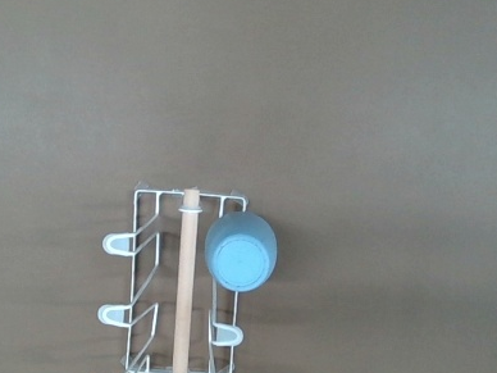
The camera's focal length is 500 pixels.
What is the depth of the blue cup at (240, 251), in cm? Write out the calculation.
True size ≈ 6.6 cm
Edges: (205, 251), (276, 251)
Size in the image = 276 - 205 = 71 px
Distance = focal length · true size / size in the image = 500 · 6.6 / 71 = 46.5 cm
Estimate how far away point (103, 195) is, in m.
0.60
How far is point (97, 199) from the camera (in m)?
0.60
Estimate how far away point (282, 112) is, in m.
0.59
